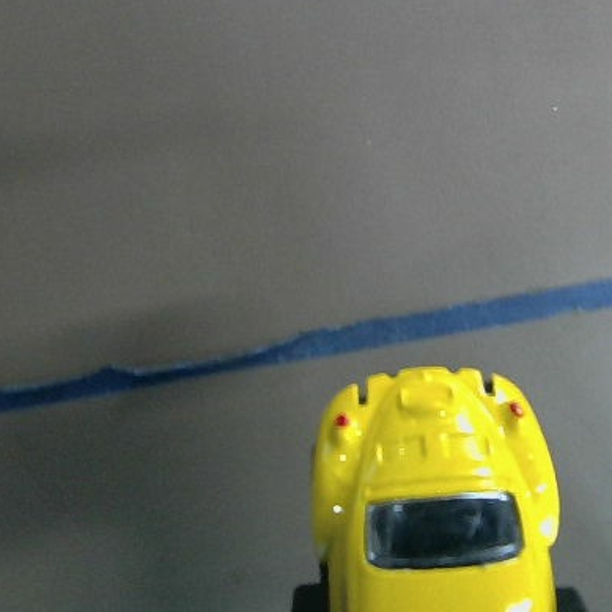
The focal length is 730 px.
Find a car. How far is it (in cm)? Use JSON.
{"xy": [436, 497], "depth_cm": 13.2}
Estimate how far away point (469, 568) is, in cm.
12.8
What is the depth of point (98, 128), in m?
0.235
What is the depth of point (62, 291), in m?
0.233
